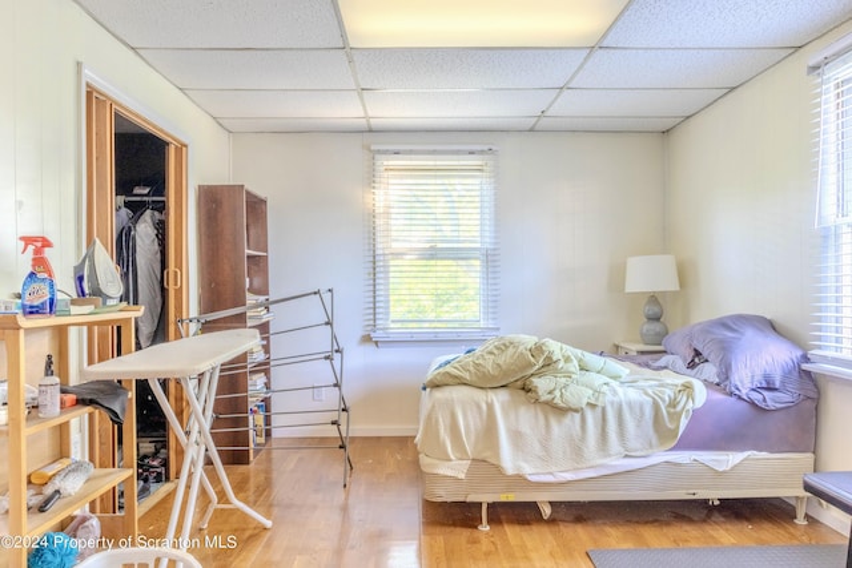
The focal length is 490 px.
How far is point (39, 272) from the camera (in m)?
1.467
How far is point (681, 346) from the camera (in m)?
2.923
